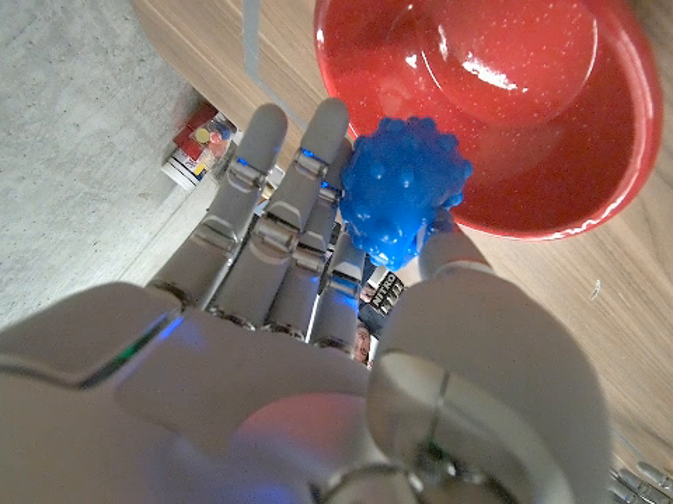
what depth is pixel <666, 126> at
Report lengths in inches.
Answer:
5.6
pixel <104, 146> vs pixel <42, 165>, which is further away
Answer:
pixel <104, 146>
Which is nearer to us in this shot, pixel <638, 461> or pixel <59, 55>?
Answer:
pixel <59, 55>
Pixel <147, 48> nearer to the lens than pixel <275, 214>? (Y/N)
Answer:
N
